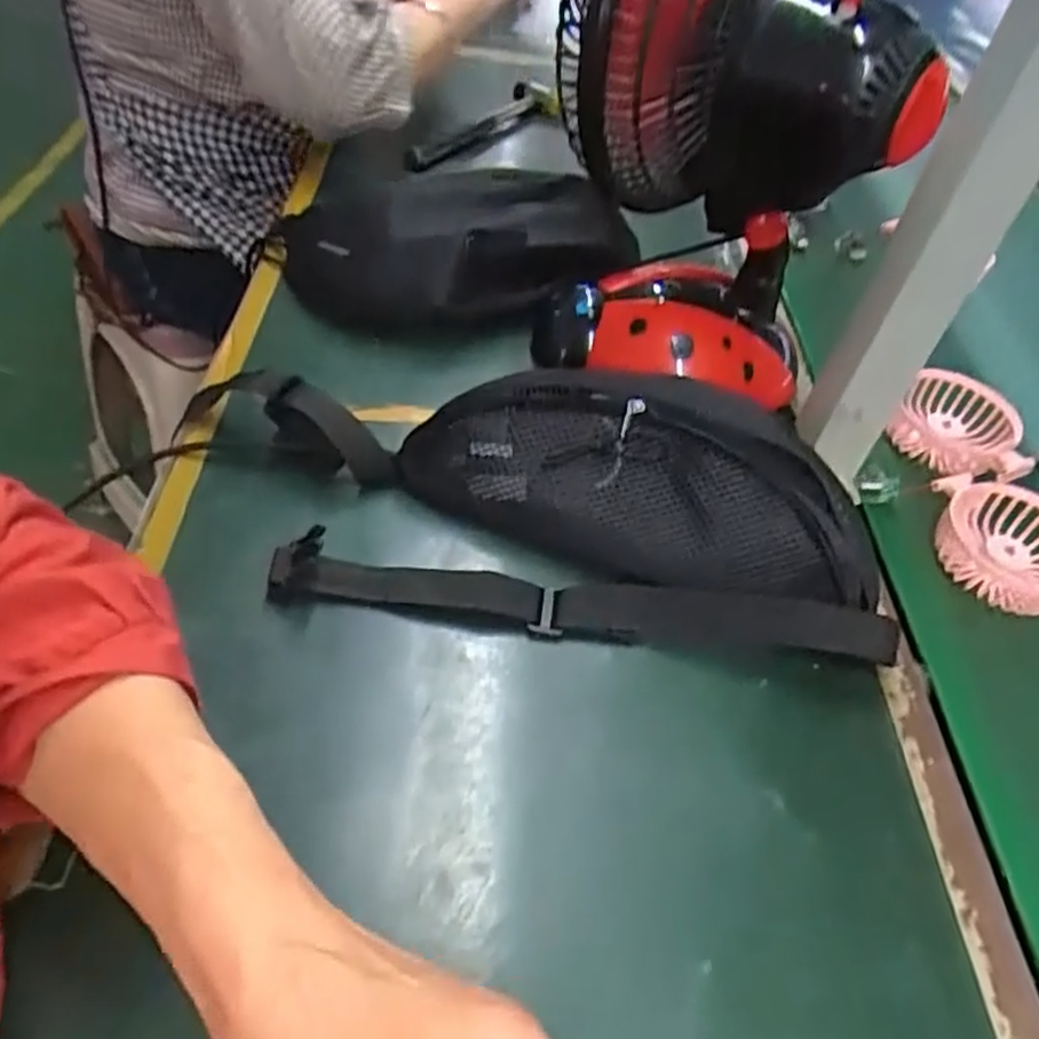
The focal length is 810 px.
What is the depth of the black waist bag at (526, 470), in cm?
46.1
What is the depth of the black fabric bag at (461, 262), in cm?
63.4
